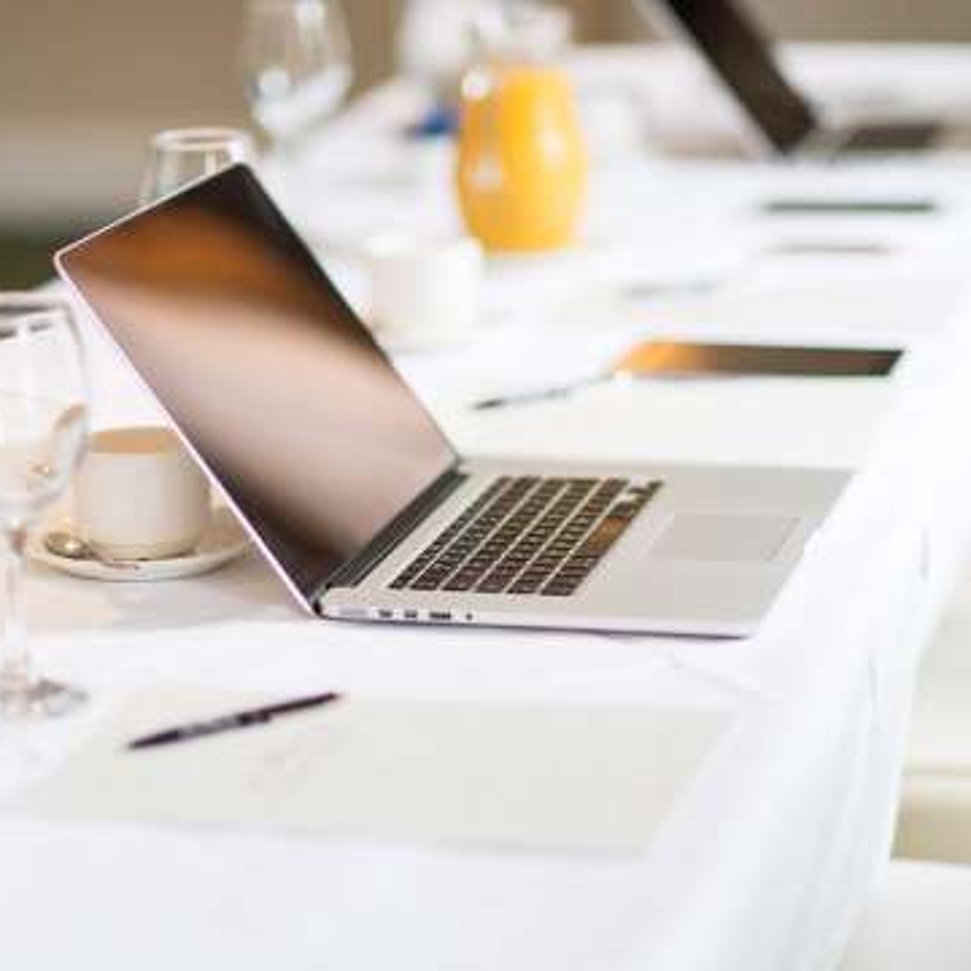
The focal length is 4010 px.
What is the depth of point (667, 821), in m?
1.66
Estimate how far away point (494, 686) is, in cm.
182.4
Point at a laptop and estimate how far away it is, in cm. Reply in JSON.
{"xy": [397, 462], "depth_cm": 213.3}
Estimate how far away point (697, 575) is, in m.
1.98
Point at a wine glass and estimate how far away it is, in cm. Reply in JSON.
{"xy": [9, 457], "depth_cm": 173.6}
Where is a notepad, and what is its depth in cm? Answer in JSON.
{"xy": [395, 770], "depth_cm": 171.9}
